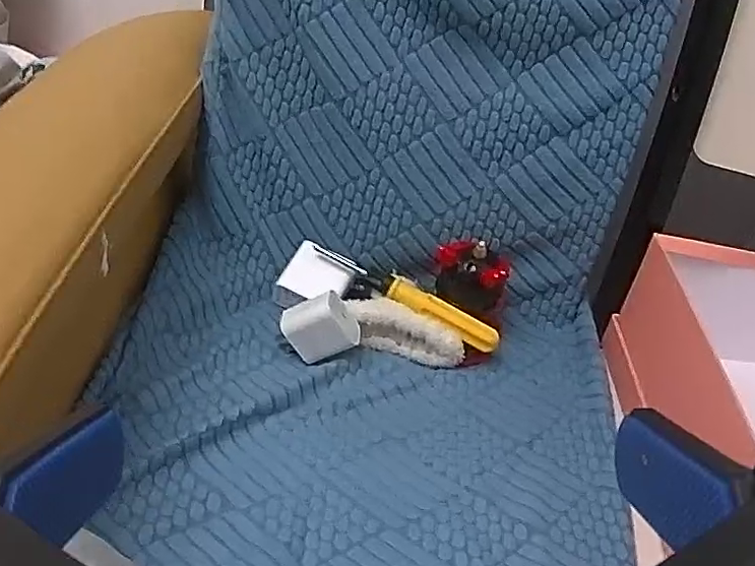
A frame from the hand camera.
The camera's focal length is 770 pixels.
If a reach ended at the white charger cube at (315,327) instead of the red-and-black toy, which way must the arm go to fix it, right or left?
(1) left (2) right
2
To close the gap between the white charger cube at (315,327) and the red-and-black toy by moving only the white charger cube at (315,327), which way should the arm slide it in the image, left or right?
(1) left (2) right
2
